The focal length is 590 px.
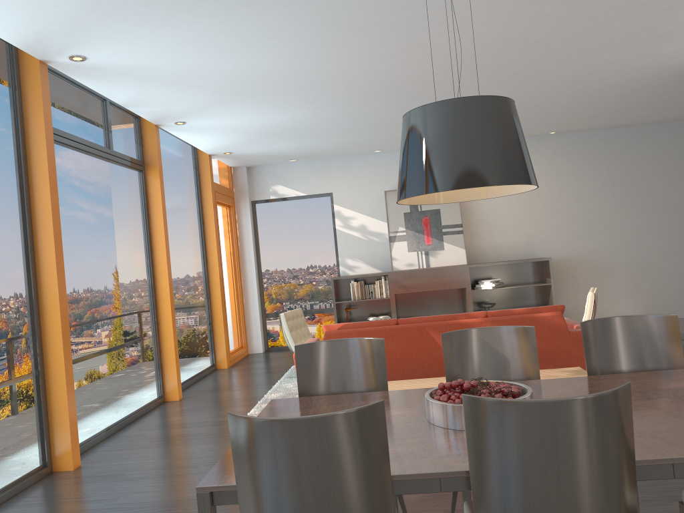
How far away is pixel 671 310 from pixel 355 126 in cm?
597

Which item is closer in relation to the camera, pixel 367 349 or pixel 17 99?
pixel 367 349

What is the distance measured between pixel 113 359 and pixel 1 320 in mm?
1660

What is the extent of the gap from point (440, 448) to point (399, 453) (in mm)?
144

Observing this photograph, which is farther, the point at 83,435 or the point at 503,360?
the point at 83,435

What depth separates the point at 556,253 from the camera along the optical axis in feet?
31.7

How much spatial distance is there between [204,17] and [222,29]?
26 centimetres

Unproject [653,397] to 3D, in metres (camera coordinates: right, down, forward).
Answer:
(1.27, 0.60, 2.42)

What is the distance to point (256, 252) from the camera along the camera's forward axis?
33.3 feet

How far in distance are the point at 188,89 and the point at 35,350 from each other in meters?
2.69

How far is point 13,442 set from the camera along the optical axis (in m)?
4.13

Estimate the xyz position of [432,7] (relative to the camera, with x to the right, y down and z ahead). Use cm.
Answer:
(65, -175, 426)

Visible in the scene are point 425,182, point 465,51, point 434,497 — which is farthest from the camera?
point 465,51

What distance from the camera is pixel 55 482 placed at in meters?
4.24

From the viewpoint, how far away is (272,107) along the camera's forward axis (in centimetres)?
649

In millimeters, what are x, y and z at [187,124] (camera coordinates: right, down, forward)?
(-1799, -1475, 6891)

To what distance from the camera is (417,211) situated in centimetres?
966

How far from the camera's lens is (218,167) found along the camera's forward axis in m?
9.55

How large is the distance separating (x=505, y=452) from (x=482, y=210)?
8440 millimetres

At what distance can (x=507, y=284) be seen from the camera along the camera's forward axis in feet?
31.4

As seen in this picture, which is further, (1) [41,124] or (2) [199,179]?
(2) [199,179]

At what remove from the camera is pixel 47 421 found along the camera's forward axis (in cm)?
450

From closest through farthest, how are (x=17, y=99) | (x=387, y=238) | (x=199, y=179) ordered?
(x=17, y=99), (x=199, y=179), (x=387, y=238)
